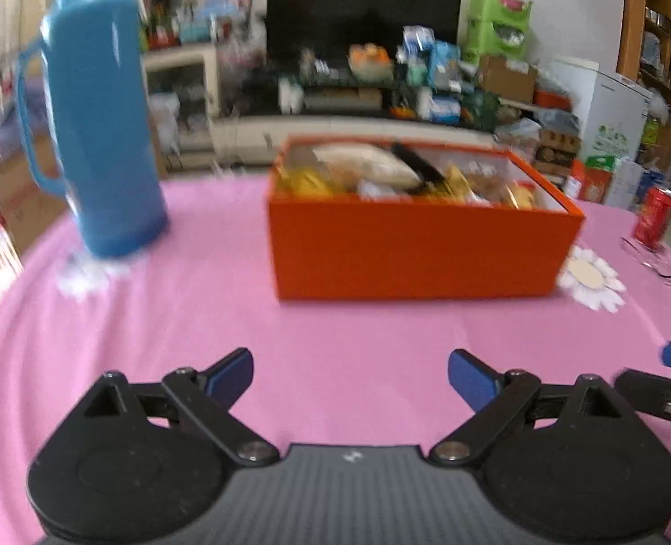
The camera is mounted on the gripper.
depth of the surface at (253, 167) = 154.5 centimeters
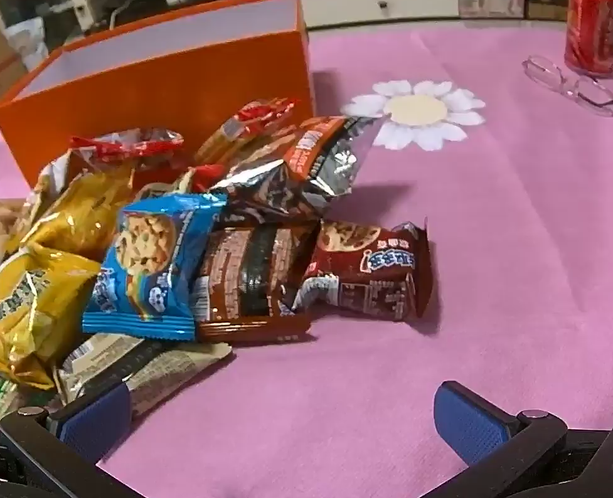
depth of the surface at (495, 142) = 36.3 centimeters
